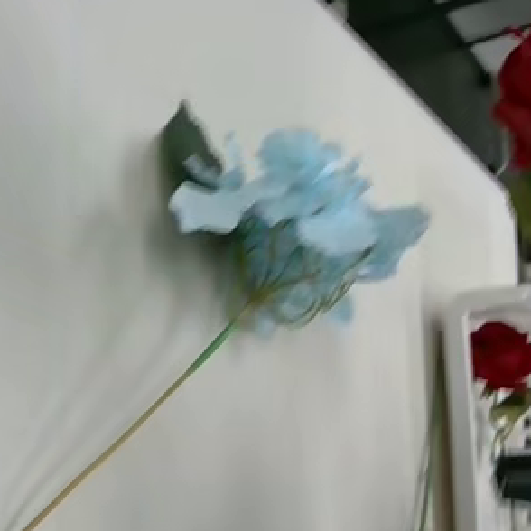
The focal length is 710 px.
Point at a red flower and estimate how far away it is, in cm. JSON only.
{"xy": [501, 356], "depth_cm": 77.2}
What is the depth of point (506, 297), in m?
0.712
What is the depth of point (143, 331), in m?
0.380
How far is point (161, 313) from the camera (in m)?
0.392
